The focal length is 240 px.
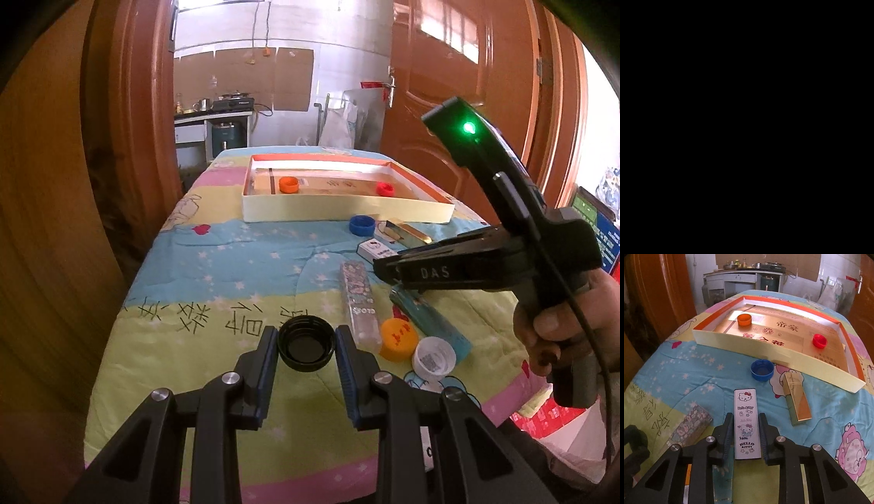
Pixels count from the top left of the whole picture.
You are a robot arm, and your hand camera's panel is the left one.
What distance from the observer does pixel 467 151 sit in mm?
88

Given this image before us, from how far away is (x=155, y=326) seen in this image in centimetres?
14.3

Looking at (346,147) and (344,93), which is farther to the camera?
(344,93)

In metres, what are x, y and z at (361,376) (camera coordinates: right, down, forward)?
(0.019, 0.037, 0.077)

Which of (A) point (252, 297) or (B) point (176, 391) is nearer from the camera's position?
(B) point (176, 391)

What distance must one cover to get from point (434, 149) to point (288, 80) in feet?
5.51

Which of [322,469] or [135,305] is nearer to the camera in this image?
[322,469]

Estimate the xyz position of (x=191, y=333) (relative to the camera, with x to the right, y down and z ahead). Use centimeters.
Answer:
(-7.9, 4.2, 14.5)

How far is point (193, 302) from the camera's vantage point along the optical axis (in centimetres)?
16.5

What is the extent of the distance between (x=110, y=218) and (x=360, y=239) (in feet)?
0.86

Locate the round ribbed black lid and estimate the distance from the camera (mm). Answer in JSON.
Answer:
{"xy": [306, 342], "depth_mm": 118}

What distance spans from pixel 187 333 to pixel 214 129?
1873mm

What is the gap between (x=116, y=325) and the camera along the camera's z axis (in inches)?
5.37

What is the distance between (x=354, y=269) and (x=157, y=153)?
0.28 m

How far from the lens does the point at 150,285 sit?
174 millimetres

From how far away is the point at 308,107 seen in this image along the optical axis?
1847mm

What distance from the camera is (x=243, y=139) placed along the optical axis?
5.249 ft

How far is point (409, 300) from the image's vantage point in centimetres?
17.2
